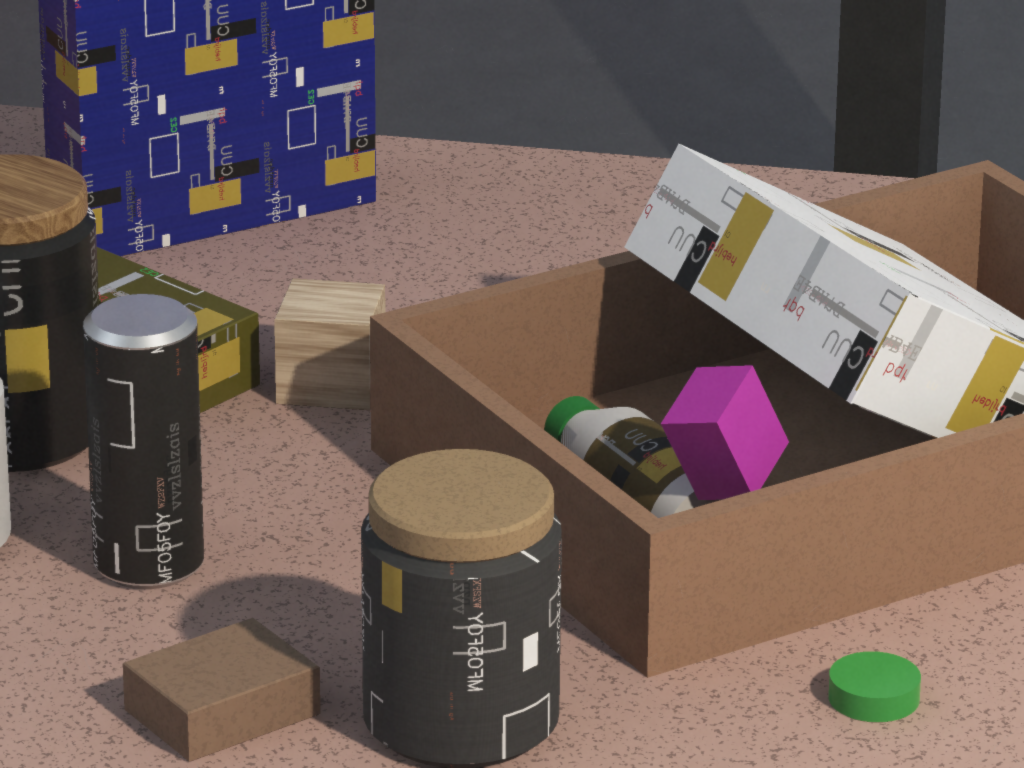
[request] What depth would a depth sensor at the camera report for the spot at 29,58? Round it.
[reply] about 449 cm
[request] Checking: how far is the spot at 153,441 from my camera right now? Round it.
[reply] about 203 cm
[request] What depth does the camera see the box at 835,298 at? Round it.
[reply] about 207 cm
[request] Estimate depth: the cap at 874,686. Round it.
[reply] about 197 cm
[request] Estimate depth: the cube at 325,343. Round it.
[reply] about 222 cm
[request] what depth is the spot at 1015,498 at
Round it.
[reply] about 208 cm
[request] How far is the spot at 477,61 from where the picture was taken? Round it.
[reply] about 449 cm
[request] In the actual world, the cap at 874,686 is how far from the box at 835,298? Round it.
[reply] about 21 cm
